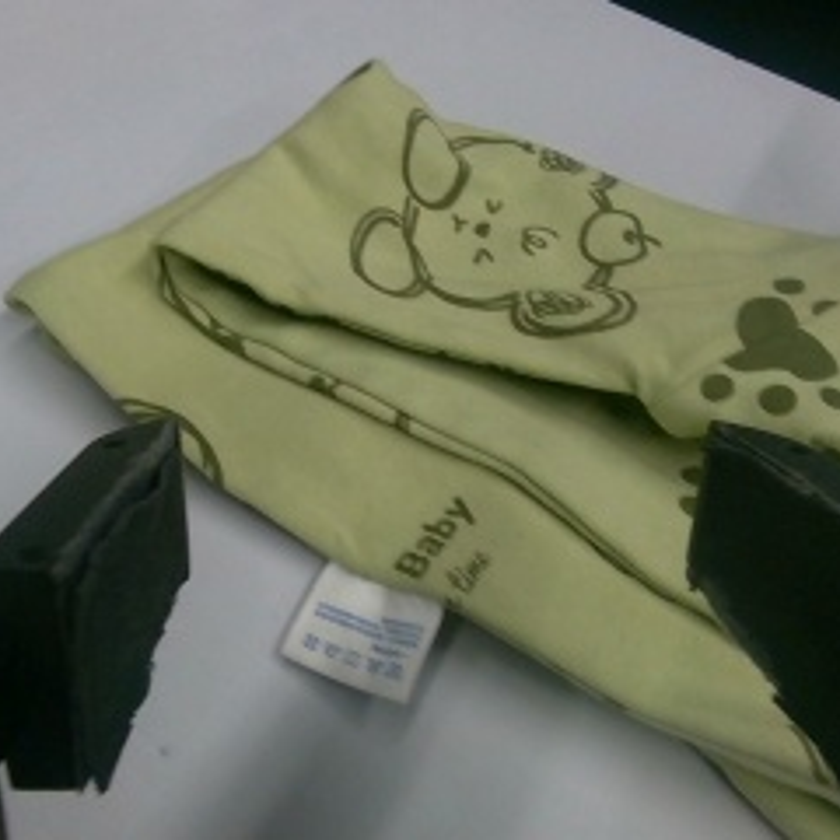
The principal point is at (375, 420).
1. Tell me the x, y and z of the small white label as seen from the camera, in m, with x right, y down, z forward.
(-0.002, 0.040, 0.142)
